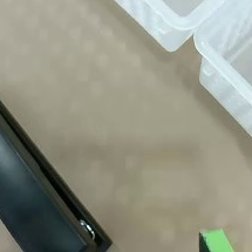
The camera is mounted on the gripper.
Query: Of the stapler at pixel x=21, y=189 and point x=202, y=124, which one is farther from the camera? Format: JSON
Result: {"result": "point x=202, y=124"}
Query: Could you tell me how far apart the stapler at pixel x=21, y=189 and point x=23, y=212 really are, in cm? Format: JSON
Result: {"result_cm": 1.2}
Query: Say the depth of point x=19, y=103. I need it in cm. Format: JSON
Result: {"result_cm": 25.5}
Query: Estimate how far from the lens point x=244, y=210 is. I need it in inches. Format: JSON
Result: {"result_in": 10.0}
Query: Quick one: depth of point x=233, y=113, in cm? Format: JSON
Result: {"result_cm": 24.6}
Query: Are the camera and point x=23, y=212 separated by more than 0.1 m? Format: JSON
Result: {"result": true}
